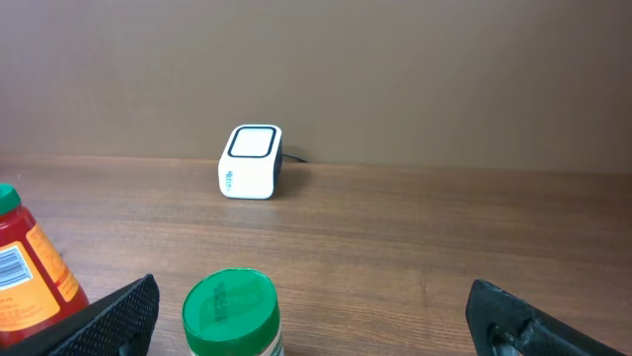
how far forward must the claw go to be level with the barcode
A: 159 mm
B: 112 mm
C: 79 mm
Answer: B
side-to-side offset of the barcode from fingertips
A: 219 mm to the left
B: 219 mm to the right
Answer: A
